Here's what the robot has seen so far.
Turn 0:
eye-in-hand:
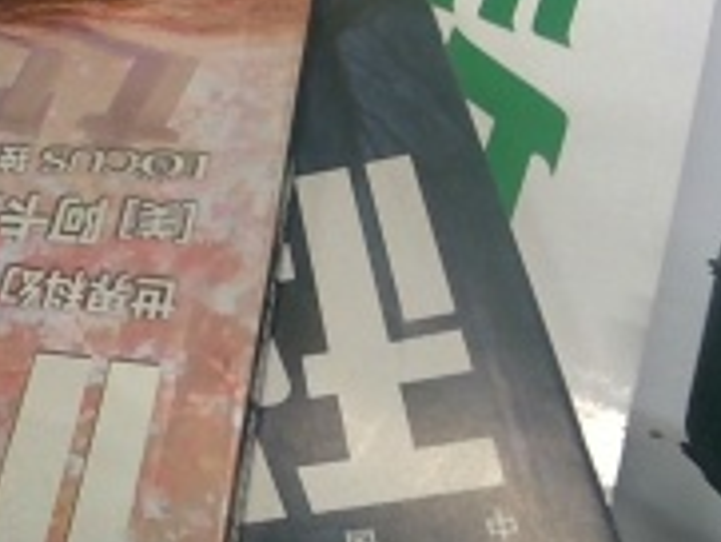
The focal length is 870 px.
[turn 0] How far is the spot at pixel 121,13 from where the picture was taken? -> 11 cm
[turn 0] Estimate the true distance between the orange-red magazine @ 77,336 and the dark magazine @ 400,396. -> 3 cm
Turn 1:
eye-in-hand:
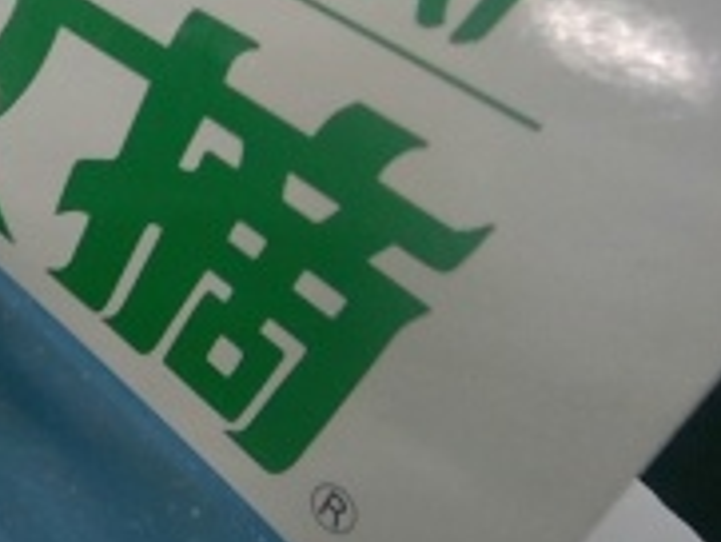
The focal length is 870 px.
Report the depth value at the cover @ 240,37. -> 7 cm
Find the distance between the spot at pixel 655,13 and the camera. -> 6 cm
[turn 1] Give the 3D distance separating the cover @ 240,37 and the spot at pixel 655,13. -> 3 cm
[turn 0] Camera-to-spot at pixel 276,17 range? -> 11 cm
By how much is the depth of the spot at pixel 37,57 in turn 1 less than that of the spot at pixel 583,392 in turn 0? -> 2 cm
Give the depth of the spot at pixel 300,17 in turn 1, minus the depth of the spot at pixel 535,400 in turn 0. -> -2 cm
